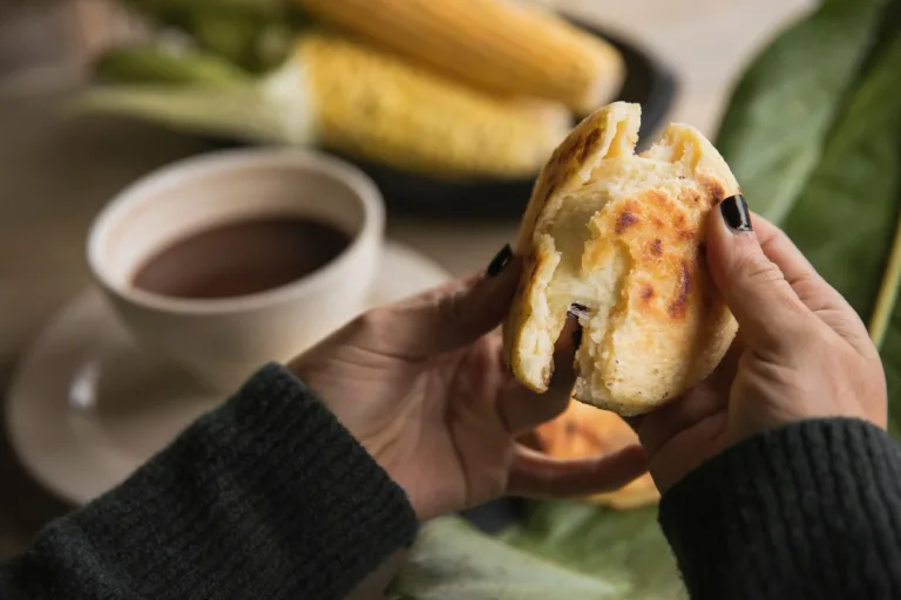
The true width of the hot chocolate in cup is 4.2 in.
The camera sees the white saucer at a depth of 19.9 in.
The true width of the corn cob at pixel [360, 113] is 1.9 in.
Tip to tip, the corn bread roll at pixel [622, 264] measures about 3.2 in.
